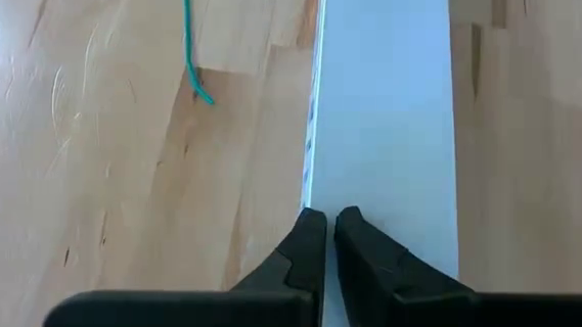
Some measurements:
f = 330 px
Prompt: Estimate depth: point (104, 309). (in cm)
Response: Roughly 3.5 cm

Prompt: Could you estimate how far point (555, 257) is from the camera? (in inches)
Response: Roughly 5.5 in

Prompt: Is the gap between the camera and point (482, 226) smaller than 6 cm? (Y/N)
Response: N

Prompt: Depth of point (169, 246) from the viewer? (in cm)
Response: Roughly 14.2 cm

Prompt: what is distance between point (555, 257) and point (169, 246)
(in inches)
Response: Roughly 6.6 in

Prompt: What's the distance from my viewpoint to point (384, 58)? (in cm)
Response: Roughly 11.5 cm

